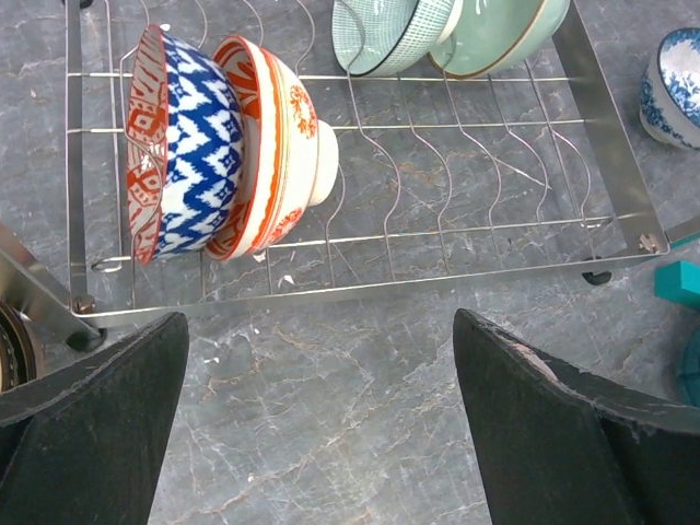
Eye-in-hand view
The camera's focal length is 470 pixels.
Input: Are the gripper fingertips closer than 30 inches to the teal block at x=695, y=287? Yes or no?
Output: yes
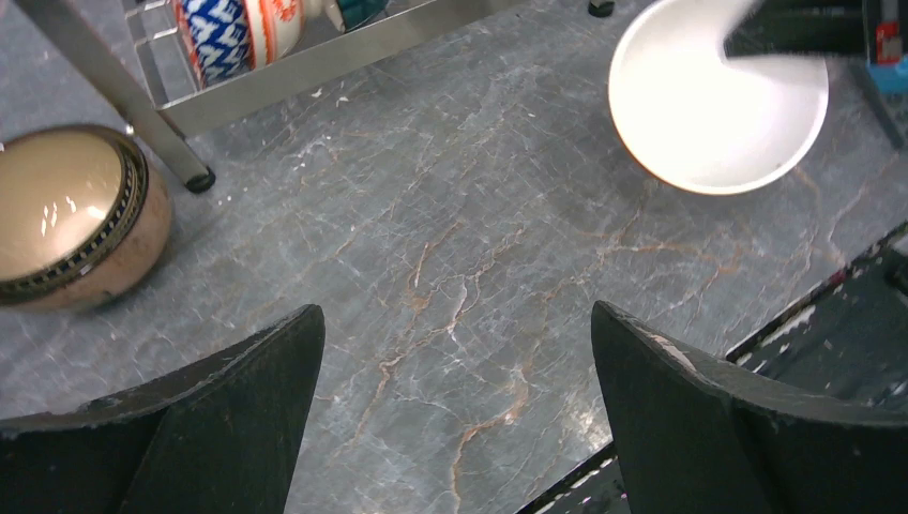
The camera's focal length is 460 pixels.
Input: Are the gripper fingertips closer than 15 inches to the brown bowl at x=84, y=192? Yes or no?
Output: yes
